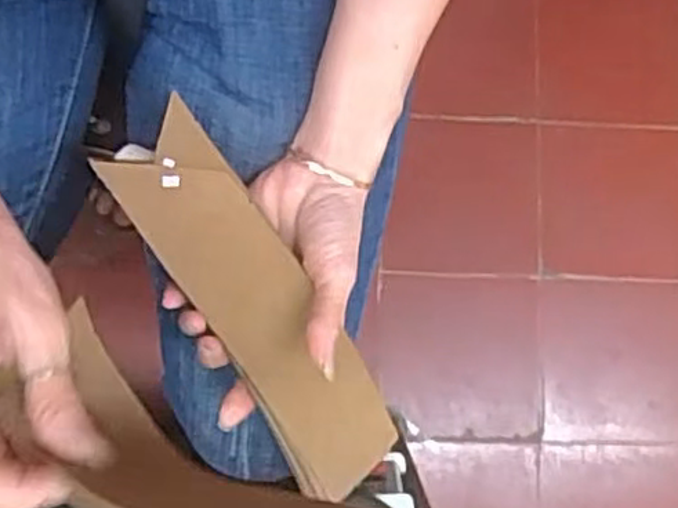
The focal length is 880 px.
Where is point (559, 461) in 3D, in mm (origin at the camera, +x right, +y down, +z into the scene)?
(268, 252, 1064)

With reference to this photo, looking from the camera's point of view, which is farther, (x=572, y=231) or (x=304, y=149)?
(x=572, y=231)

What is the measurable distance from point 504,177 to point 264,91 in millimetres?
663

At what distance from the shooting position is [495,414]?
1.063m

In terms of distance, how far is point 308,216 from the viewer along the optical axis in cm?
47.5

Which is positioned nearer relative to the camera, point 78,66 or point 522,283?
point 78,66

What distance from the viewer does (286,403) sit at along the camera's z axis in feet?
1.557

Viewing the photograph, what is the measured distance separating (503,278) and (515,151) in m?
0.164

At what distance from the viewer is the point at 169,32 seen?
49.2 centimetres

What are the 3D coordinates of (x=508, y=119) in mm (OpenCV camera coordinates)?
(218, -173, 1109)

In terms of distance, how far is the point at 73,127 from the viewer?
548 mm

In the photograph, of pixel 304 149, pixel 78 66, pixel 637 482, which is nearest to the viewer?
pixel 304 149

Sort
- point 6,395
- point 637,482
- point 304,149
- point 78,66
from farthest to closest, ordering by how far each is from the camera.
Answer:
point 637,482
point 78,66
point 304,149
point 6,395

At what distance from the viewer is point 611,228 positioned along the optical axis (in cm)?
108.7

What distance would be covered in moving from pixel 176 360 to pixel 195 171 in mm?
139

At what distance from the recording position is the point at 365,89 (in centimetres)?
46.5

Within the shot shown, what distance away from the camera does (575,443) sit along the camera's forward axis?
1.066m

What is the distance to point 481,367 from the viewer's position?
1.066 metres

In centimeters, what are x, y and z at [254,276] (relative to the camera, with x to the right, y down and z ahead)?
(-4.4, 1.2, 46.3)

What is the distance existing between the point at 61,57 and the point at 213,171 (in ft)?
0.439

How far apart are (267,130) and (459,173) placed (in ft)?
2.099

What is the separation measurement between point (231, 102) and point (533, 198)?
0.676m

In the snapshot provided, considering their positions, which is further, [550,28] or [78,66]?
[550,28]
